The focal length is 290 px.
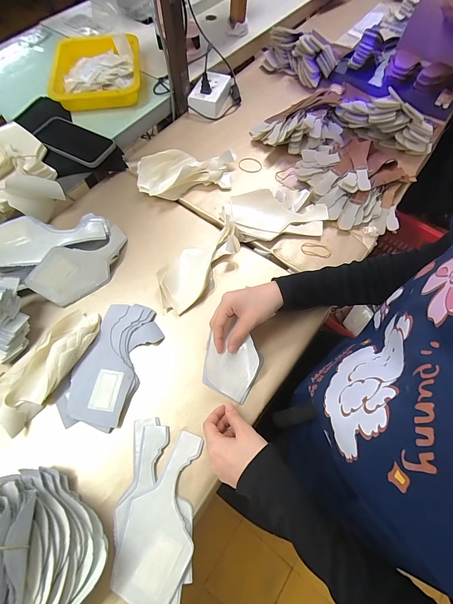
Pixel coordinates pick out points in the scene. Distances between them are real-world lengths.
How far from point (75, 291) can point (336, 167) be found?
1.740 ft

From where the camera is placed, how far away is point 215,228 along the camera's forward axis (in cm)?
54.7

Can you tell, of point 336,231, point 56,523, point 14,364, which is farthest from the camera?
point 336,231

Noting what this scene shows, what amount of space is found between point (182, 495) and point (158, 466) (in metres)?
0.046

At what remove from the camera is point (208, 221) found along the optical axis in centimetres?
56.0

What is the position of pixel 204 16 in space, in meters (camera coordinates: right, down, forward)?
(-0.065, -0.841, 0.839)

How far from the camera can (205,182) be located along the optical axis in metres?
0.583

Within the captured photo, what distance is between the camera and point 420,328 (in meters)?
0.246

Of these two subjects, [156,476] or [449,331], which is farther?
[156,476]

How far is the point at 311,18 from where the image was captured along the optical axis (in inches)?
34.98

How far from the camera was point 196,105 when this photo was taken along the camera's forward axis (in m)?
0.665

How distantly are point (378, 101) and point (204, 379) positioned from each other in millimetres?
632

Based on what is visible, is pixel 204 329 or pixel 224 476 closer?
pixel 224 476

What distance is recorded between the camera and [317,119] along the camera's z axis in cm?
60.9

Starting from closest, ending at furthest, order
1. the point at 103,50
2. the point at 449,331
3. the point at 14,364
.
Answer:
the point at 449,331
the point at 14,364
the point at 103,50

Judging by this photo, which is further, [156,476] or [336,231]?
[336,231]

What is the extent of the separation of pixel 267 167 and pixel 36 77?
0.638 m

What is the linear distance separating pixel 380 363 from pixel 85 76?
0.847 meters

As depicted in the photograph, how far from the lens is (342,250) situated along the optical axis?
0.523 meters

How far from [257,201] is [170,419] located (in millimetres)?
401

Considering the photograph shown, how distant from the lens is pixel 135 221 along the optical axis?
1.805 ft

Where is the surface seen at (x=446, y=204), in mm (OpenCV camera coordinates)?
(645, -285, 837)

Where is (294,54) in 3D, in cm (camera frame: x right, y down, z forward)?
(17.6, -63.7, 73.4)
